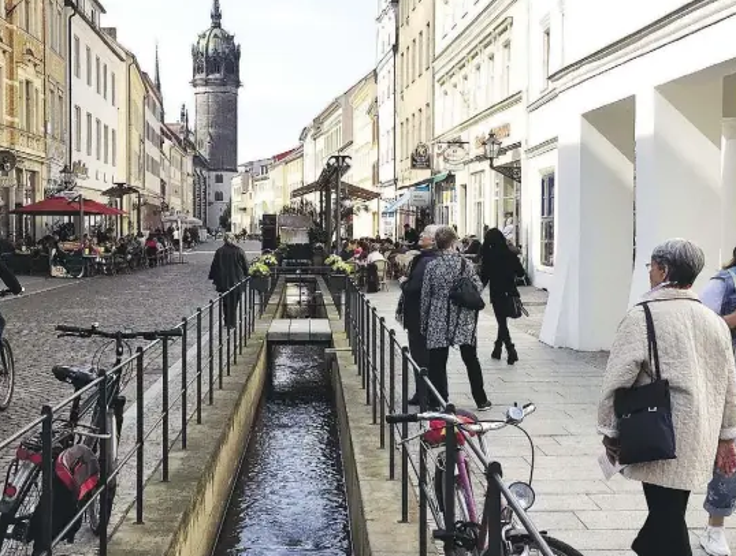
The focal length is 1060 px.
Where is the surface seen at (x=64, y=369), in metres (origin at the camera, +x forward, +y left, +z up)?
(5.62, 1.62, -0.49)

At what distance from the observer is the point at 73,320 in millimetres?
18394

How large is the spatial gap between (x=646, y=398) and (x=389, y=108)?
51360 mm

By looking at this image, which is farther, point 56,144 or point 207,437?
point 56,144

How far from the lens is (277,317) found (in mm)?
19925

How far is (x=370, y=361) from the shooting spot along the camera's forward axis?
404 inches

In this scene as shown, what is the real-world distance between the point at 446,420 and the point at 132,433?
4391mm

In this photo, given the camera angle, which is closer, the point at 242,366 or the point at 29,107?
the point at 242,366

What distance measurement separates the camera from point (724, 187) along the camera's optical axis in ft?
45.6

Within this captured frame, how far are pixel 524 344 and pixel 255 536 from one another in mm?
7340

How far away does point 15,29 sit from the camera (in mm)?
36608

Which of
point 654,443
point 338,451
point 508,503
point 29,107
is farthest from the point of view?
point 29,107

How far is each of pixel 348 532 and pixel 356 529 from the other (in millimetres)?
1070

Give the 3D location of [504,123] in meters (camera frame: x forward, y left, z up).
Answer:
(29.01, -3.71, 4.22)

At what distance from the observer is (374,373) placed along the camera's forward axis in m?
9.29

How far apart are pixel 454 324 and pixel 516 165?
758 inches

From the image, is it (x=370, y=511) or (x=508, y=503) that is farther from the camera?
(x=370, y=511)

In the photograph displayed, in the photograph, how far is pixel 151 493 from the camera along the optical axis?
637 cm

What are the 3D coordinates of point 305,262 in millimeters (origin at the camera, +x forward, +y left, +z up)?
(26594, 1567, 379)

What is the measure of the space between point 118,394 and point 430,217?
35577 mm

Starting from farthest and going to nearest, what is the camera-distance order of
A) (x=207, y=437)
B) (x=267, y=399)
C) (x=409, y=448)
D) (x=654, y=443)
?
1. (x=267, y=399)
2. (x=207, y=437)
3. (x=409, y=448)
4. (x=654, y=443)

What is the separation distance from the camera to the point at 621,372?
4282 millimetres

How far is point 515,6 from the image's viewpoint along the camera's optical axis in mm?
27188
